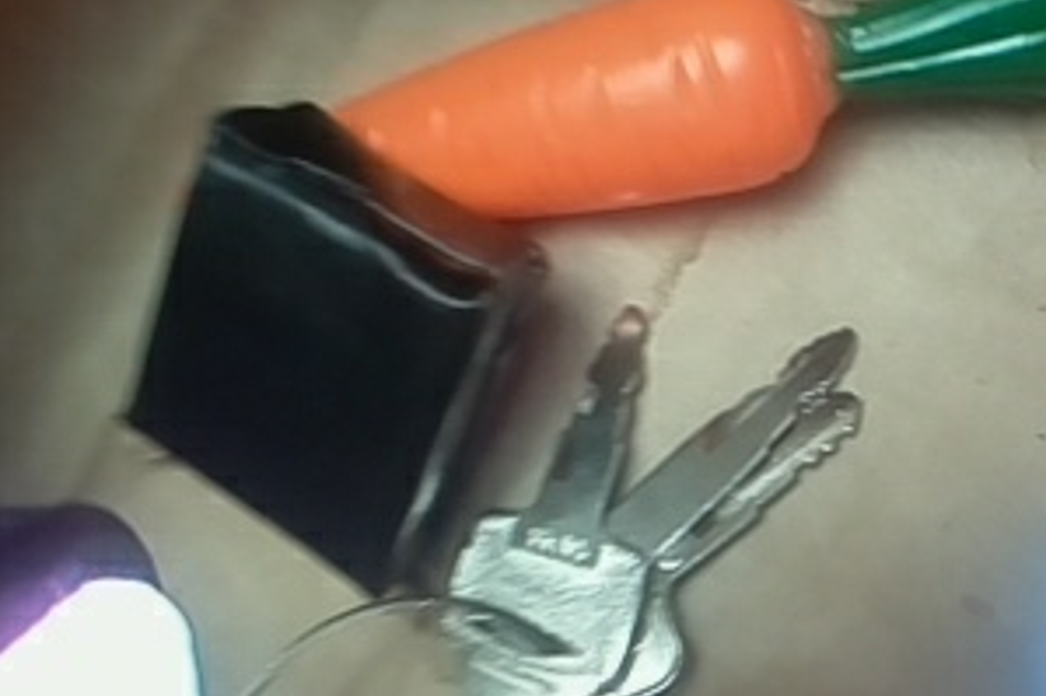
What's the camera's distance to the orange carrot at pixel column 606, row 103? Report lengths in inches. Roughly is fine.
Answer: Roughly 6 in from the viewpoint.
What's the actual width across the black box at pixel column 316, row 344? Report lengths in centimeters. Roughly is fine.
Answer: I'd put it at 5 cm.
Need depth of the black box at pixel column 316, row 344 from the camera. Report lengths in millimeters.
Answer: It's 144 mm away.
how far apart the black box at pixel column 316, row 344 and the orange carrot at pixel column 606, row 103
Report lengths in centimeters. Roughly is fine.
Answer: Straight line: 5 cm.
